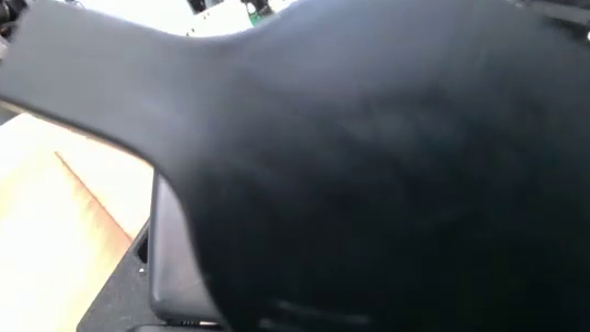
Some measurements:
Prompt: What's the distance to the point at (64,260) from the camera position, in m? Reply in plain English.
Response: The estimated depth of the point at (64,260) from the camera is 0.573m.

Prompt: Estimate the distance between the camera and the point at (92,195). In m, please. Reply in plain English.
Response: In camera coordinates, the point at (92,195) has a depth of 0.696m.

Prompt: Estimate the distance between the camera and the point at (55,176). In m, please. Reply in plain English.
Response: Relative to the camera, the point at (55,176) sits at a depth of 0.621m.

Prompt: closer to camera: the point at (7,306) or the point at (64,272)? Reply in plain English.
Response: Looking at the point at (7,306) and the point at (64,272), the camera sits closer to the point at (7,306).

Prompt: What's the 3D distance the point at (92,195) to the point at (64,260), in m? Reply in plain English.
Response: A string stretched from the point at (92,195) to the point at (64,260) would measure 0.159m.

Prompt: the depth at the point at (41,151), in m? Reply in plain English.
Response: Along the camera's viewing axis, the point at (41,151) is 0.613m out.

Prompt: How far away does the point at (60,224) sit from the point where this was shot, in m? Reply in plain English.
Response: The point at (60,224) is at a depth of 0.593m.

